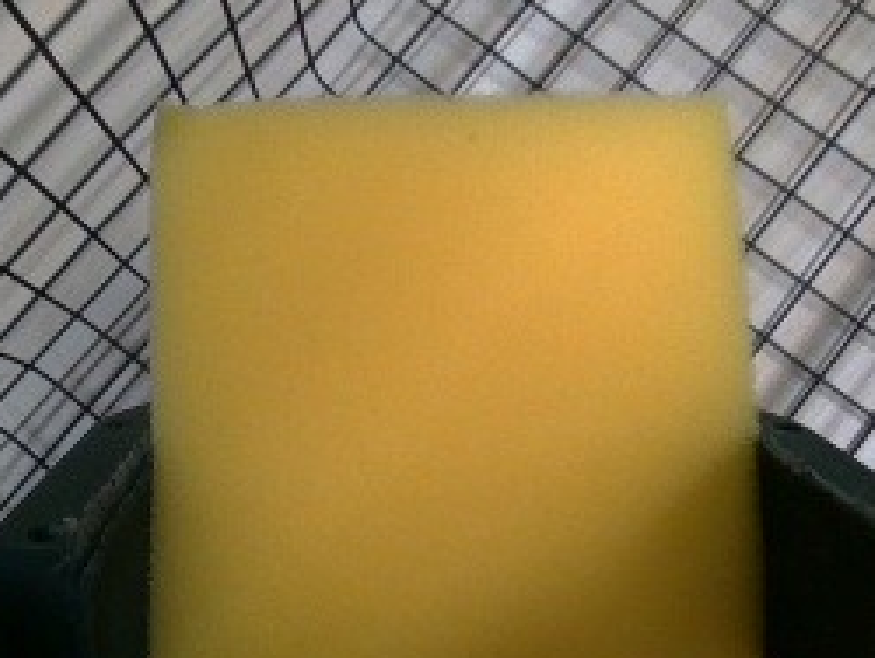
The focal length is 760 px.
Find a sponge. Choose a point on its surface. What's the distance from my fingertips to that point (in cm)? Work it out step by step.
Where the fingertips would meet: pixel (439, 449), depth ≈ 11.4 cm
Sponge: pixel (449, 414), depth ≈ 7.9 cm
Ahead = object depth - fingertip depth = 7.9 - 11.4 = -3.5 cm
Right of the fingertips ≈ -0.2 cm
Down from the fingertips ≈ -0.6 cm
Total distance = sqrt(ahead^2 + right^2 + down^2) = sqrt((-3.5)^2 + (-0.2)^2 + (-0.6)^2) = 3.6 cm
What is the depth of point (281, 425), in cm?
7.9
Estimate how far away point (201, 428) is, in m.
0.079
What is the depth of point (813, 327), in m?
0.144
